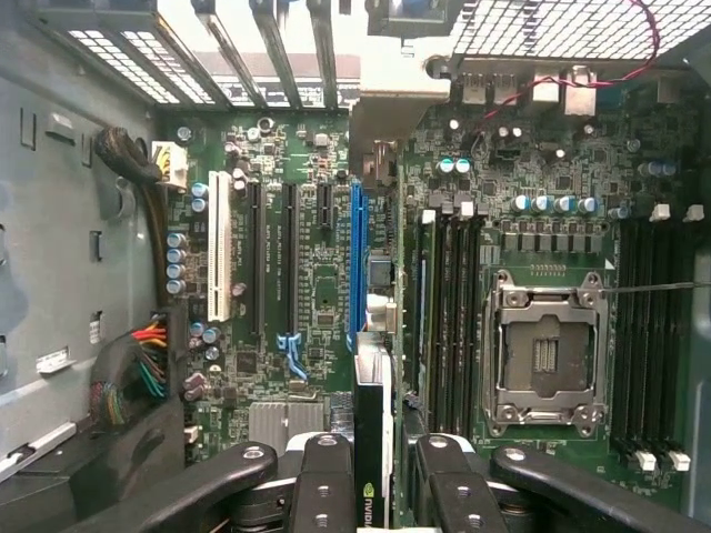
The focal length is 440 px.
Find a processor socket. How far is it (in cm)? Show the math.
Pixel: (544, 358)
Edges: (544, 287), (544, 424)
Size in pixels = 424 − 287 = 137 px
Real size ≈ 8.4 cm
Depth = focal length × real size ÷ size in pixels = 440 × 8.4 ÷ 137 = 27.0 cm
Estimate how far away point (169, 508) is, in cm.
7.9
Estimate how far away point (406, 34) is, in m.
0.162
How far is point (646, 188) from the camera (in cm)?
26.3
